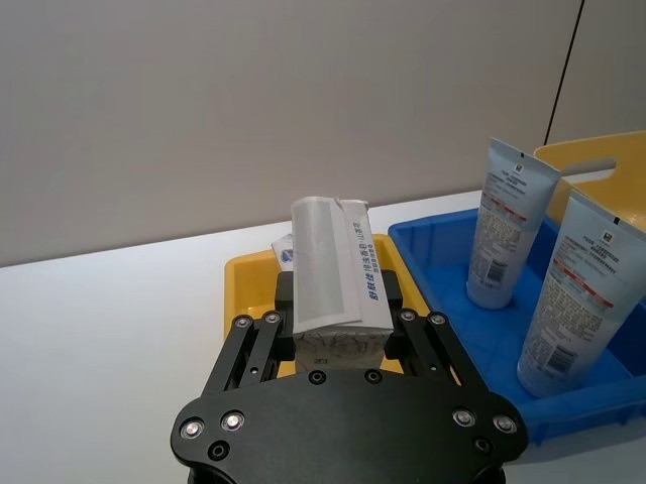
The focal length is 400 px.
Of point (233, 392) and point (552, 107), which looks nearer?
point (233, 392)

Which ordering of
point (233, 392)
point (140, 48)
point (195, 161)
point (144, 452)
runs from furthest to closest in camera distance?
point (195, 161) > point (140, 48) > point (144, 452) > point (233, 392)

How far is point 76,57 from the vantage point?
0.419 metres

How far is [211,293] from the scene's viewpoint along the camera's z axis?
502 millimetres

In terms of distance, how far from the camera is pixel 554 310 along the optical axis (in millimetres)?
303

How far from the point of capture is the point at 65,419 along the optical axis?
38.0 cm

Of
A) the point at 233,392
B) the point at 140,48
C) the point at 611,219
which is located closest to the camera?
the point at 233,392

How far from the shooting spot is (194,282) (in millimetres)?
522

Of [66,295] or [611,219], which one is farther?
[66,295]

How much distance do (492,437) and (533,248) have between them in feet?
1.417

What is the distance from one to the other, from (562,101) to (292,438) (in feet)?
2.162

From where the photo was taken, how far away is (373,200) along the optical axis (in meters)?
0.627

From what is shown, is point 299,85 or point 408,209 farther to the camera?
point 408,209

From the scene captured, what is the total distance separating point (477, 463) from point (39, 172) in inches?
22.78

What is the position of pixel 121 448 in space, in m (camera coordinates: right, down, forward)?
(-0.180, 0.185, 0.354)

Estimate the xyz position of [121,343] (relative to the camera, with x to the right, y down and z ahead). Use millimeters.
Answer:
(-228, 115, 449)

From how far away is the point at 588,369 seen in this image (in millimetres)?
308

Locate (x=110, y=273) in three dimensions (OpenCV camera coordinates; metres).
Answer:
(-0.294, 0.043, 0.549)

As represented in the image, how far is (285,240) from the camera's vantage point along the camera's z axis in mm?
396

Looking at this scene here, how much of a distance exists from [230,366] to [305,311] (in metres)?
0.031

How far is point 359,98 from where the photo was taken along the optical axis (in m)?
0.513

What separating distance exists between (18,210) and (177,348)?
30.3cm

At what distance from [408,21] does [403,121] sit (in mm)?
126
